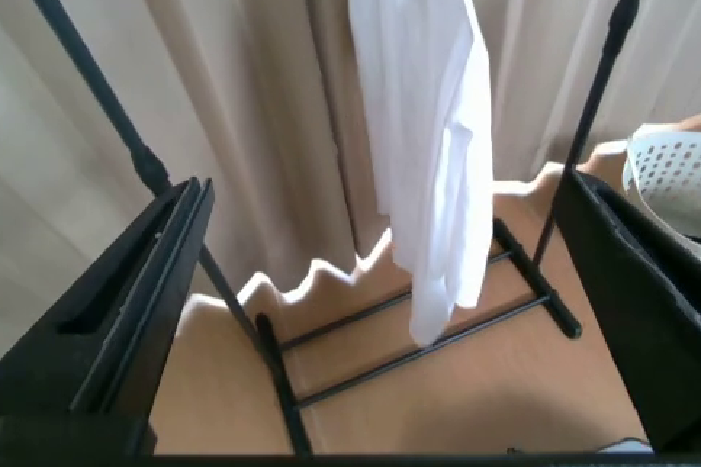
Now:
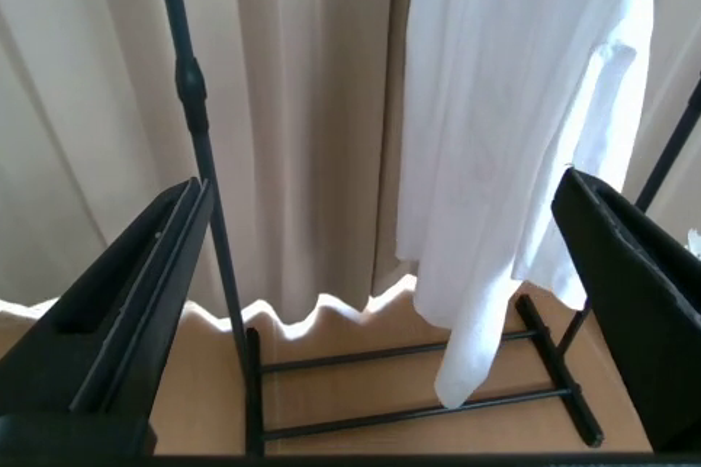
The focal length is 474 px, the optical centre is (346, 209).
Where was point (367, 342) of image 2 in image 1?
[365, 296]
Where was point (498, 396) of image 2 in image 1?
[489, 316]
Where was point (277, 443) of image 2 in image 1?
[311, 408]
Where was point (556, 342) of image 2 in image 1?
[531, 256]
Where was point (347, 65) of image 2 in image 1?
[283, 72]
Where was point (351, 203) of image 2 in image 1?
[320, 186]
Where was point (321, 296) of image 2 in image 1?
[313, 261]
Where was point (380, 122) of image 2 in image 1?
[328, 112]
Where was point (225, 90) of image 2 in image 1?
[174, 125]
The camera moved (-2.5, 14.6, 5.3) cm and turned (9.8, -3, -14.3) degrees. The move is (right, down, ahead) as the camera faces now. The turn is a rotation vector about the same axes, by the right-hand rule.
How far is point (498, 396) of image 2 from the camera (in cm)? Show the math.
In image 1: (489, 316)
Lens distortion: small
Without the rotation = (489, 316) rotated by (-9.8, 3, 14.3) degrees = (482, 446)
Disparity in y = 446 − 396 = 50 px
Pixels from centre = 446 − 209 = 237 px
Depth = (focal length × move down − pixels from centre × move ahead) ÷ disparity = (474 × 14.6 − 237 × 5.3) ÷ 50 = (6920.4 − 1256.1) ÷ 50 = 5664.3 ÷ 50 = 113.3 cm
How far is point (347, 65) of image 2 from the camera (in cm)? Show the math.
In image 1: (283, 72)
Lens distortion: small
Without the rotation = (283, 72) rotated by (-9.8, 3, 14.3) degrees = (334, 148)
Disparity in y = 148 − 65 = 83 px
Pixels from centre = 148 − 209 = -61 px
Depth = (focal length × move down − pixels from centre × move ahead) ÷ disparity = (474 × 14.6 − (-61) × 5.3) ÷ 83 = (6920.4 − (-323.3)) ÷ 83 = 7243.7 ÷ 83 = 87.3 cm
